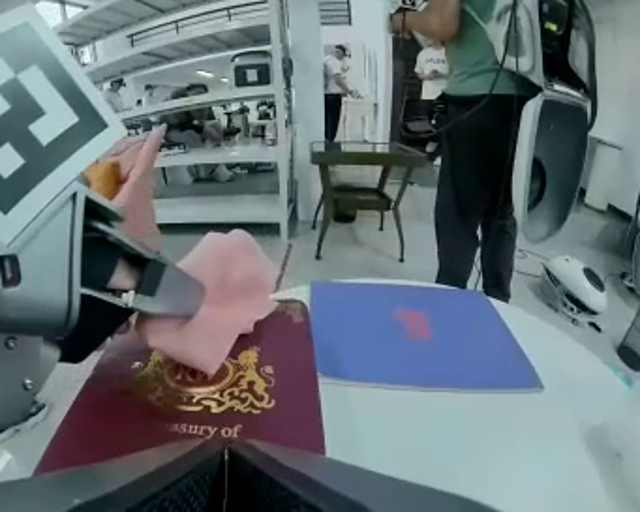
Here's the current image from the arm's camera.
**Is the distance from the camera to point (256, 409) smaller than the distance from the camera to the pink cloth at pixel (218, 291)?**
yes

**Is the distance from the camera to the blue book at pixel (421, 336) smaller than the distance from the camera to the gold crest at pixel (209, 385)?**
no

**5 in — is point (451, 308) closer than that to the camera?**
no

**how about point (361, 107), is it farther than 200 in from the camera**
no

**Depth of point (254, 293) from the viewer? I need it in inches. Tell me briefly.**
The camera is separated from point (254, 293) by 8.2 in.

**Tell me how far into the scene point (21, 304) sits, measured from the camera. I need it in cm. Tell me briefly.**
The camera sees point (21, 304) at a depth of 5.5 cm.

